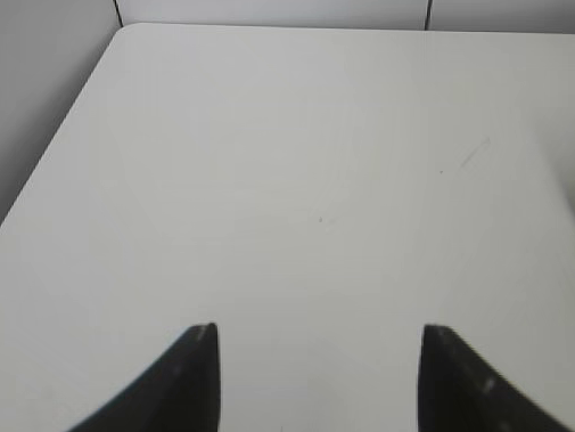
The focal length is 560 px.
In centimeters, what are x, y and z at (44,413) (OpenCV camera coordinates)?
(-13.1, 10.7, 31.1)

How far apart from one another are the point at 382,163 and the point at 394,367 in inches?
7.23

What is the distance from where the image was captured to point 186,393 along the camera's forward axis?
9.4 centimetres

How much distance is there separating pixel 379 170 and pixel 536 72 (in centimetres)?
22.0

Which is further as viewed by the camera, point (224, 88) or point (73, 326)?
point (224, 88)

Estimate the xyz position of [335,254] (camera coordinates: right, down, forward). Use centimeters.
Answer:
(3.3, 2.7, 38.5)

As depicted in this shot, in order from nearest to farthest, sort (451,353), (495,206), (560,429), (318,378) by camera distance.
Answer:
1. (560,429)
2. (451,353)
3. (318,378)
4. (495,206)

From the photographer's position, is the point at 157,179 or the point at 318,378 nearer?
the point at 318,378

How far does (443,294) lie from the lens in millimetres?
359

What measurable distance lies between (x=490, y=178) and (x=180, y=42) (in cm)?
35.3

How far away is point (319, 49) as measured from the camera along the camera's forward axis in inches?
22.96

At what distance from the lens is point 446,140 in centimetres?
47.1

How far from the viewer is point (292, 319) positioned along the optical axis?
34.8 centimetres

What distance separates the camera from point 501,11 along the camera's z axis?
596 millimetres

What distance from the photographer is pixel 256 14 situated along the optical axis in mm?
617

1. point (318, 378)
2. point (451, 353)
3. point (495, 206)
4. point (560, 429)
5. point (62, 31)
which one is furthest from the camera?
point (62, 31)

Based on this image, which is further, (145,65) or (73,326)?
(145,65)

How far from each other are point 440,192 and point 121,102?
299 millimetres

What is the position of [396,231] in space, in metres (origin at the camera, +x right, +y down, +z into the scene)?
(0.078, 0.011, 0.398)

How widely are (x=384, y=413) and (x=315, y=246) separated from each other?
0.412 feet

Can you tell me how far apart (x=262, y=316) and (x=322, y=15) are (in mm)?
389

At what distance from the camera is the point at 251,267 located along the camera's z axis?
14.90 inches

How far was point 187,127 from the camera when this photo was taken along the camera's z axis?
493 millimetres
